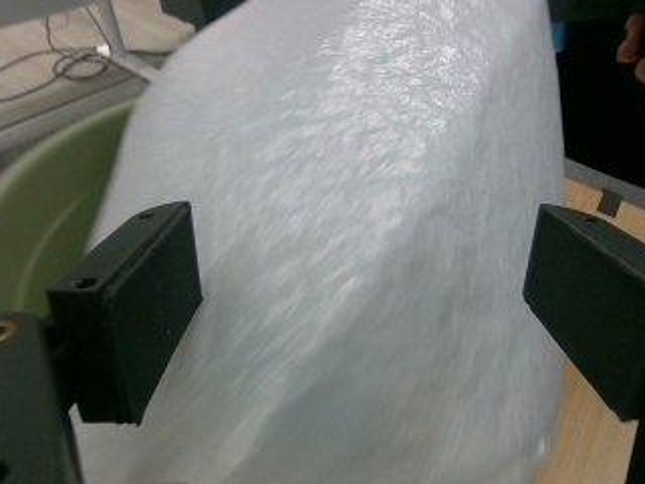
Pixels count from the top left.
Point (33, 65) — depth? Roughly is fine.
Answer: 191 centimeters from the camera.
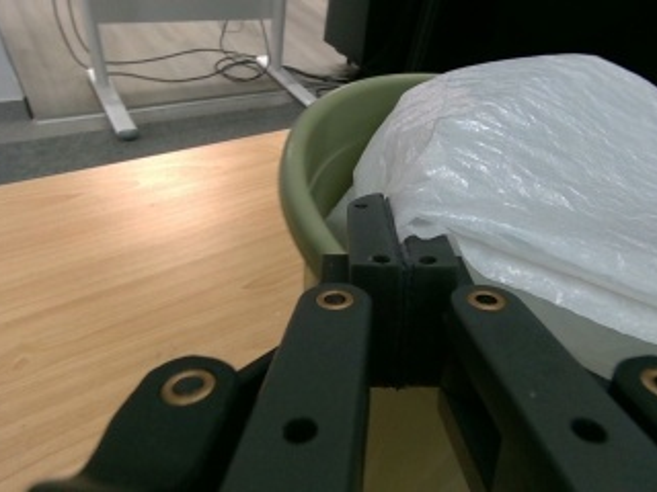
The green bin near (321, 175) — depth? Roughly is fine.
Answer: 22 centimeters from the camera.
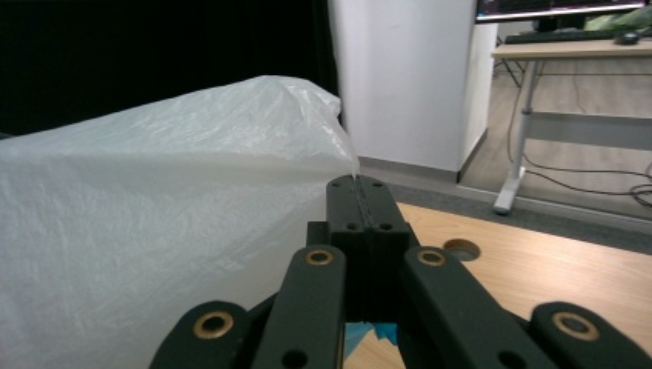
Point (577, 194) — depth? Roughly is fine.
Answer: 165 centimeters from the camera.
